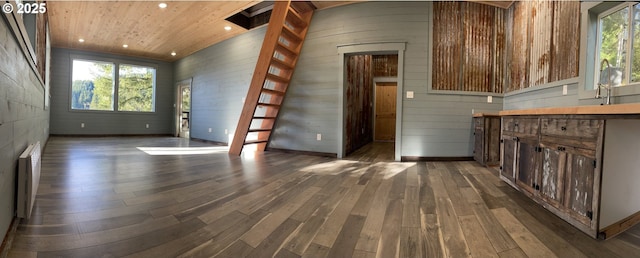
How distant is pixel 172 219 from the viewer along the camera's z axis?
165cm

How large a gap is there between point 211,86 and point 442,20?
5.94m

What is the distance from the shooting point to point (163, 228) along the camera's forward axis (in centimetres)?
152

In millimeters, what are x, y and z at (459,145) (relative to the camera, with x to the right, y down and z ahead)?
(2436, 288, 4441)

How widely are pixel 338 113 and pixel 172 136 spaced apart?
7.36 m

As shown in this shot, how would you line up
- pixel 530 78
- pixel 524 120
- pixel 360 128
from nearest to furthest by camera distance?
pixel 524 120, pixel 530 78, pixel 360 128

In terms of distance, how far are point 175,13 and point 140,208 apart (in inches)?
181

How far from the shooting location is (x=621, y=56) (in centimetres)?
266

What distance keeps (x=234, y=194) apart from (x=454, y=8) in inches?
180

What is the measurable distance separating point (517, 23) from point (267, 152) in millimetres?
4967

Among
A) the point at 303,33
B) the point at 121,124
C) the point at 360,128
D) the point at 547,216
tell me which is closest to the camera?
the point at 547,216

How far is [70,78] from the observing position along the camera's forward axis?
7.85 meters

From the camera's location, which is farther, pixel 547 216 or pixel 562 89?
pixel 562 89

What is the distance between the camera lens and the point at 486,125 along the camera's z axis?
3926 millimetres

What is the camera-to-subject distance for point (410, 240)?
4.75 feet

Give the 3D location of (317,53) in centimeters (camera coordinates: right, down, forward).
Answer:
(-5, -146, 492)

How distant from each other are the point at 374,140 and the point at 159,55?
7663mm

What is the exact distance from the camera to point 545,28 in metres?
3.54

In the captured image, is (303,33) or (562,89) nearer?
(562,89)

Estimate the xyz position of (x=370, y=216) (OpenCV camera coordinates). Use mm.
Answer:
(357, 618, 1797)

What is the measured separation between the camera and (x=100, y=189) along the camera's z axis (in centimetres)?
228

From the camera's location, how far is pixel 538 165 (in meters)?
2.16

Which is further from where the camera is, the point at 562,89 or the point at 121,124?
the point at 121,124
